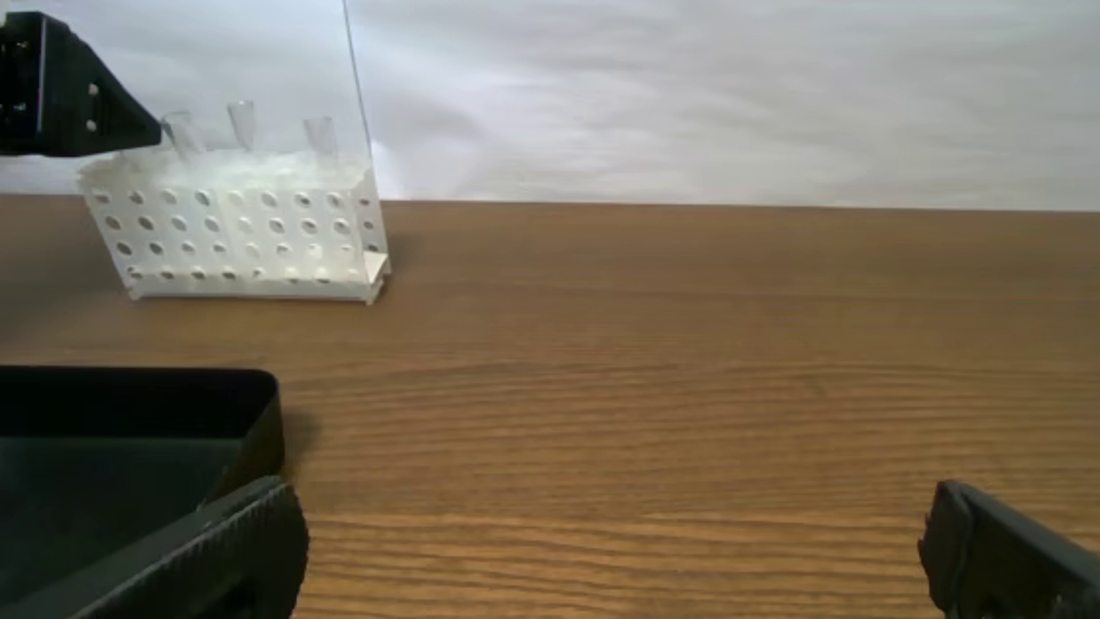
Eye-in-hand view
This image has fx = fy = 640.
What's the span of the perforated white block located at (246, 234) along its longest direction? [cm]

19.0 cm

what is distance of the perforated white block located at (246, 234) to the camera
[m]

0.439 m

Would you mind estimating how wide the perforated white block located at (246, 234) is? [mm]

93 mm

